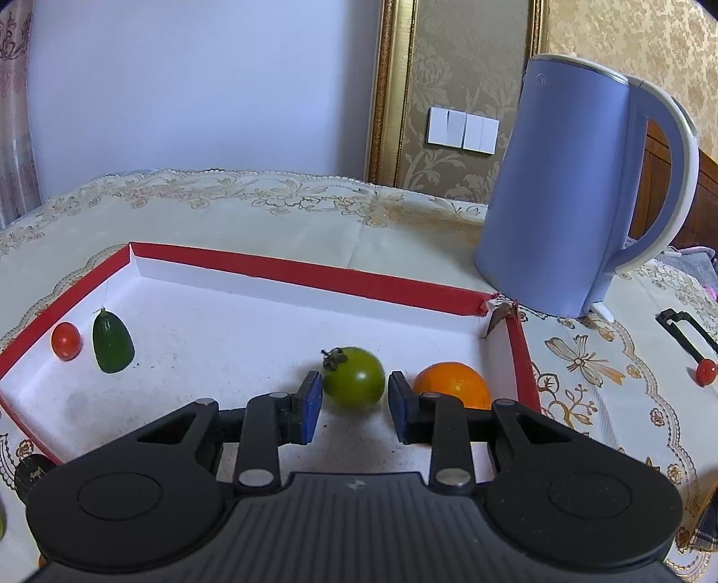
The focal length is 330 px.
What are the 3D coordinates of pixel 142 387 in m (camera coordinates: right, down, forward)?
(-0.131, 0.055, 0.172)

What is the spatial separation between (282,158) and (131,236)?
0.572 meters

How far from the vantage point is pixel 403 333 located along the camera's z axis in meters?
0.231

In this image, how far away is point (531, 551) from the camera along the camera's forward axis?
0.114ft

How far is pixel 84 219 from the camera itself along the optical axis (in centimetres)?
38.4

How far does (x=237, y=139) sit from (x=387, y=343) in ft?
2.620

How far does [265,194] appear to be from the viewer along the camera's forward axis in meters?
0.459

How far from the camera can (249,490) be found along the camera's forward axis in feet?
0.175

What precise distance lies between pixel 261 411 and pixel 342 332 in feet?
0.476

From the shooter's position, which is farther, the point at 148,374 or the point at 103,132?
the point at 103,132

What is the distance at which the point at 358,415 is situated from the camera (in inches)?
6.96

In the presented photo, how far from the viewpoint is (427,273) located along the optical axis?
31.3 cm

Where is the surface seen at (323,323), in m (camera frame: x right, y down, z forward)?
(-0.022, 0.017, 0.234)

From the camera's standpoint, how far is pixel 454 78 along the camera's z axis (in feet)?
2.064

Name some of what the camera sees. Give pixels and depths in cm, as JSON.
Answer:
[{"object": "red box", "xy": [309, 275], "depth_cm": 23.8}, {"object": "orange", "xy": [453, 385], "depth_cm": 15.4}, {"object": "green tomato", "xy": [355, 377], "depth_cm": 14.2}]

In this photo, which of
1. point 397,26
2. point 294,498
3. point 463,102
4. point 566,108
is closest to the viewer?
point 294,498

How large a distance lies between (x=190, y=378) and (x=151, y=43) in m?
0.988

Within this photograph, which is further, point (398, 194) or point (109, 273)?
point (398, 194)
